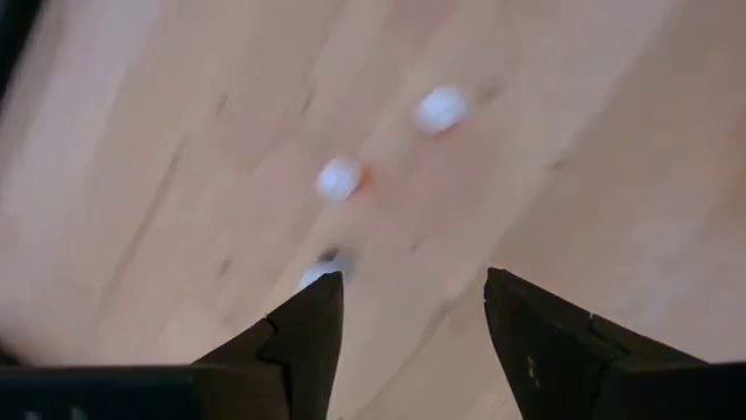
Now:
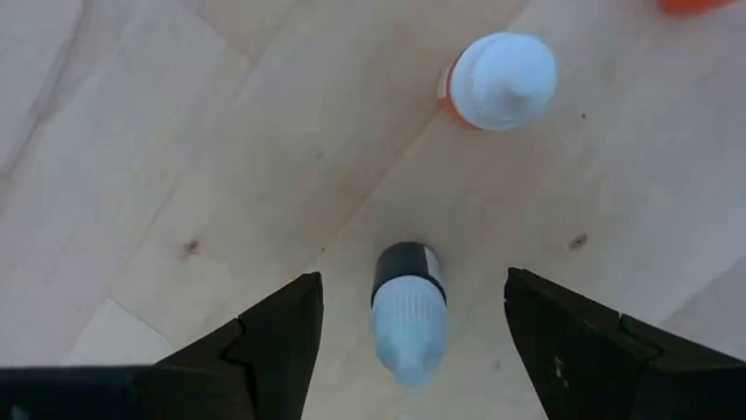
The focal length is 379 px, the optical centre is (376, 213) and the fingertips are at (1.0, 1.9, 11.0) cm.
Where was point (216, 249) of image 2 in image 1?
[240, 265]
